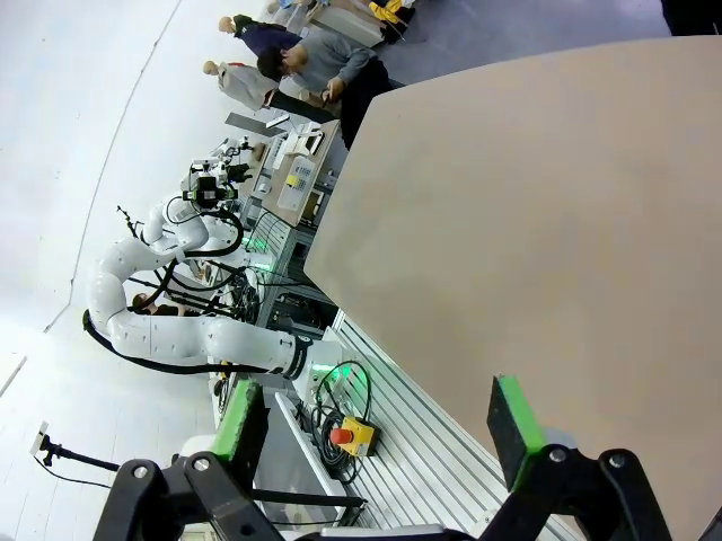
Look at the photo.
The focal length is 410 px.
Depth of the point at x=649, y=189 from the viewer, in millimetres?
About 374 mm from the camera.
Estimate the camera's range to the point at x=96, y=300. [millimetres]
Its depth is about 879 mm.
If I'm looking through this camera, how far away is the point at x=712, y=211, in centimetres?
Depth: 30 cm.
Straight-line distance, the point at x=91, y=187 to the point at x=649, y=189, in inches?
152 in
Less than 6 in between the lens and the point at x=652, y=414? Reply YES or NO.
NO
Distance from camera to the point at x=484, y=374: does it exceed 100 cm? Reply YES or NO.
NO
